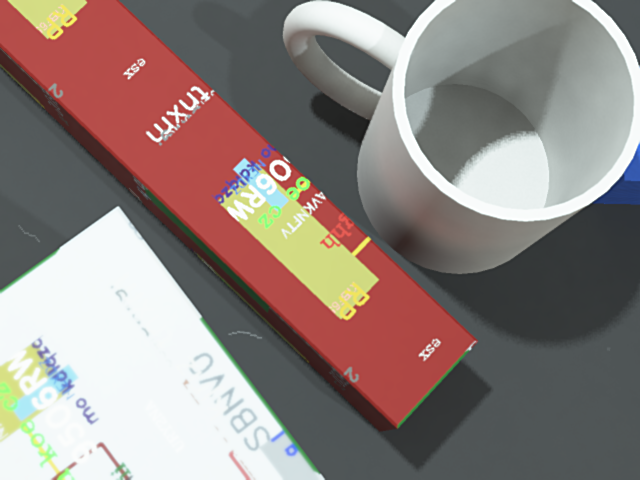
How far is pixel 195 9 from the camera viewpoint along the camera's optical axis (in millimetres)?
414

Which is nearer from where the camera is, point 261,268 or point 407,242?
point 261,268

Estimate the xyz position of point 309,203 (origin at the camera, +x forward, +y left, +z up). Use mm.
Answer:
(359, 3, 11)

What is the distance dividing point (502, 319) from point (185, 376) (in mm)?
189

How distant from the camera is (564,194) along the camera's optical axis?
37.8 cm

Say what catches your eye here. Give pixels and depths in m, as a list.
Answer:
- mug [480, 120]: 0.410 m

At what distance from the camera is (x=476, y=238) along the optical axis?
1.123 feet

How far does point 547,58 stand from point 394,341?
0.10m

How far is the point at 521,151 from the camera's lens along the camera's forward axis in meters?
0.41

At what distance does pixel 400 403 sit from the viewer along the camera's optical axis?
35.0cm

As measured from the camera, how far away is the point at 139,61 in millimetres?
364

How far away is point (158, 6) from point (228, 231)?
0.337 feet

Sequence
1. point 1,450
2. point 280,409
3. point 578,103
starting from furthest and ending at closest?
point 280,409 > point 578,103 > point 1,450

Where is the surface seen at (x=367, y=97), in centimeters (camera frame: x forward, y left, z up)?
(38.5, -1.6, 4.7)

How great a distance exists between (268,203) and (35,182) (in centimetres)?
9.1

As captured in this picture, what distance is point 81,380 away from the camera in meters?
0.23

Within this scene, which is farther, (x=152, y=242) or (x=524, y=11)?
(x=152, y=242)

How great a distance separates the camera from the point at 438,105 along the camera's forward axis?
0.41m
